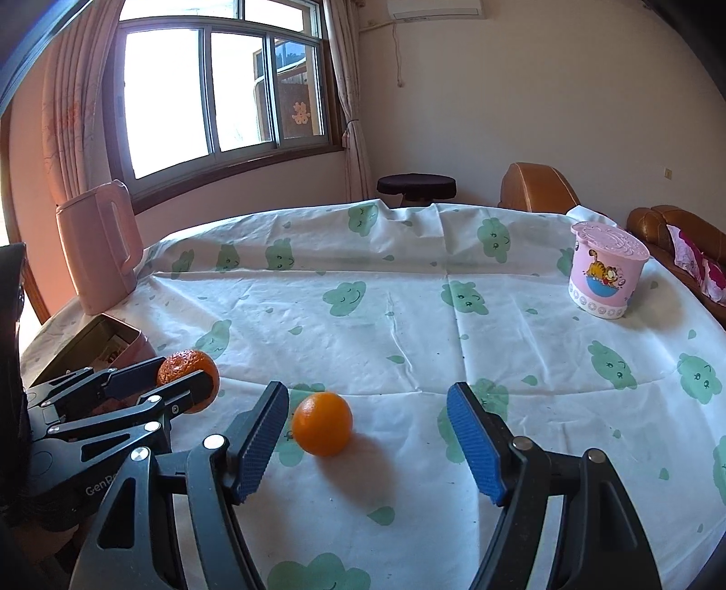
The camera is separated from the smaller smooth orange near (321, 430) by 5.4 inches.
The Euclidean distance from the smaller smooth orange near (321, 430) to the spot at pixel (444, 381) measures 3.7 inches.
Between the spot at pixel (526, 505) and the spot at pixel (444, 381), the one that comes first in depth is the spot at pixel (526, 505).
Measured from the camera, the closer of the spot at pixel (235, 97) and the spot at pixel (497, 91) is the spot at pixel (235, 97).
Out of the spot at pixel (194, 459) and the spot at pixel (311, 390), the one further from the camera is the spot at pixel (311, 390).
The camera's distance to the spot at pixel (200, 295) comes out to 12.6 inches.
